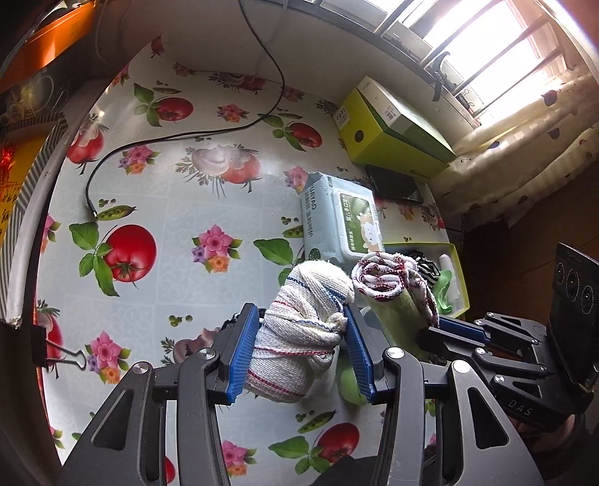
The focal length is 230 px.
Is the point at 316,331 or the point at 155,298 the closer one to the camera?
the point at 316,331

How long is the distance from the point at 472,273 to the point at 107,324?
1.276 m

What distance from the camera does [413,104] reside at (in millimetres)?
451

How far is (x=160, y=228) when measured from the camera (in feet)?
0.763

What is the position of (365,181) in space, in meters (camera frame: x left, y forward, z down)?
(-0.130, 0.419, -0.135)

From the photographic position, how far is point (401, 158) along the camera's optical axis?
422mm

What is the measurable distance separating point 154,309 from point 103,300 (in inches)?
2.48

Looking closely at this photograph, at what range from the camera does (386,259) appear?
0.147m

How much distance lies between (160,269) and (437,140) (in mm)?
527

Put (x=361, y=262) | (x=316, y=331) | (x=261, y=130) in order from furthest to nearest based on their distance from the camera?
(x=261, y=130) > (x=361, y=262) > (x=316, y=331)

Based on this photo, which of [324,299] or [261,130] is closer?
[324,299]

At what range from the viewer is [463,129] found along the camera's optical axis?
50.1cm

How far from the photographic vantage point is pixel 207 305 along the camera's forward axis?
230mm

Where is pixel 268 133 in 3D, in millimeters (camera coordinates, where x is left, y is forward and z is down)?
(50, 356, -202)

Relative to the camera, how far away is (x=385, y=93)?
33.5 cm

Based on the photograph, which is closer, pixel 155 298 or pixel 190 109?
pixel 155 298

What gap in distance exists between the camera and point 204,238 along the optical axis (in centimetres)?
25.3

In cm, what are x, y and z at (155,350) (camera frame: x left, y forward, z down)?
(14.8, 18.9, 10.3)

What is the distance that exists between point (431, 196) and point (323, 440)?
0.604 m

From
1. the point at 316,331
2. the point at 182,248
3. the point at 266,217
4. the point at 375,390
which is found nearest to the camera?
the point at 375,390

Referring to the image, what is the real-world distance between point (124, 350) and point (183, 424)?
0.672 ft

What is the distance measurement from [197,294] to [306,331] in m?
0.171

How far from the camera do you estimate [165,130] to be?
272 mm
